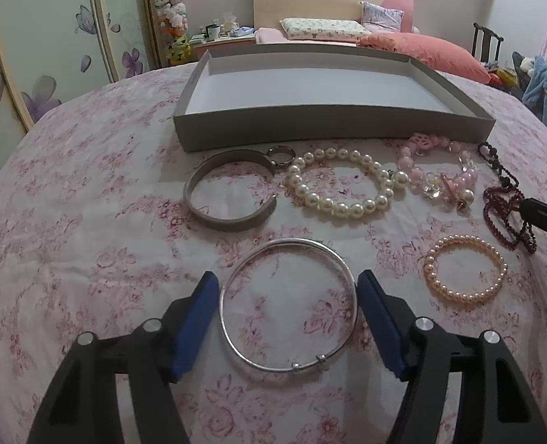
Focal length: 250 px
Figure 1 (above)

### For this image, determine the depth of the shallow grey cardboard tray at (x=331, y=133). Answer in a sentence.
The camera sees the shallow grey cardboard tray at (x=331, y=133) at a depth of 7.5 in.

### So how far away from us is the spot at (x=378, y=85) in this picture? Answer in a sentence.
From the viewpoint of this photo, the spot at (x=378, y=85) is 10.9 in away.

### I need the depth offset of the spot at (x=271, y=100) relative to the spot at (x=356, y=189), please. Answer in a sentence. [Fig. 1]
Compared with the spot at (x=356, y=189), the spot at (x=271, y=100) is farther from the lens by 3.0 in.

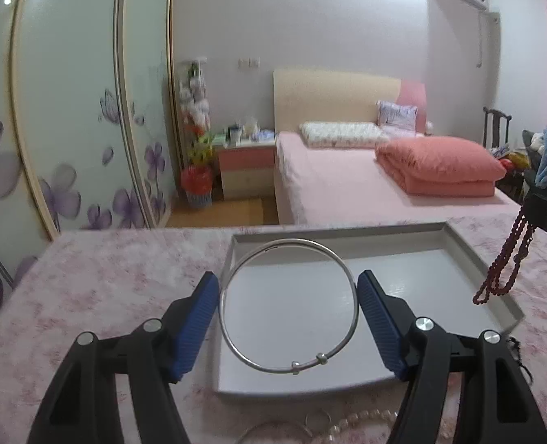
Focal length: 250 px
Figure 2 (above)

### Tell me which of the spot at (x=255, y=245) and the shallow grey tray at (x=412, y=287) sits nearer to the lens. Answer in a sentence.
For the spot at (x=255, y=245) versus the shallow grey tray at (x=412, y=287), closer to the camera is the shallow grey tray at (x=412, y=287).

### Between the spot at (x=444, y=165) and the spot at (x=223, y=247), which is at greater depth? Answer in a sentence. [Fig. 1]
Between the spot at (x=223, y=247) and the spot at (x=444, y=165), the one that lies farther from the camera is the spot at (x=444, y=165).

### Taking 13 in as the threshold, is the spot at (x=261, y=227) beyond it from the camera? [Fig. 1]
no

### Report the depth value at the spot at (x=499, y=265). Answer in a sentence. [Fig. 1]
The camera is separated from the spot at (x=499, y=265) by 4.7 in.

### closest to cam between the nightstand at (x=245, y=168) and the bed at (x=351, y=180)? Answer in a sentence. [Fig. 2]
Comparing the nightstand at (x=245, y=168) with the bed at (x=351, y=180), the nearer to the camera is the bed.

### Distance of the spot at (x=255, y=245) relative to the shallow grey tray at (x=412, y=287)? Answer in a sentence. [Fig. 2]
The distance from the shallow grey tray at (x=412, y=287) to the spot at (x=255, y=245) is 8.3 in.

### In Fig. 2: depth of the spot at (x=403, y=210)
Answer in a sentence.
The camera sees the spot at (x=403, y=210) at a depth of 40.2 in.

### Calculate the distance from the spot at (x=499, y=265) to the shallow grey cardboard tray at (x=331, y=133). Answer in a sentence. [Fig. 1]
Measured in 3D, the distance from the spot at (x=499, y=265) to the shallow grey cardboard tray at (x=331, y=133) is 6.6 in.

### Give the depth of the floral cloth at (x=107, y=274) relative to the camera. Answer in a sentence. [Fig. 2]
The floral cloth at (x=107, y=274) has a depth from the camera of 12.1 in.

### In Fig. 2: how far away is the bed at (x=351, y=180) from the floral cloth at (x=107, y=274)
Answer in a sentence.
The real-world distance between the floral cloth at (x=107, y=274) and the bed at (x=351, y=180) is approximately 47.9 in.

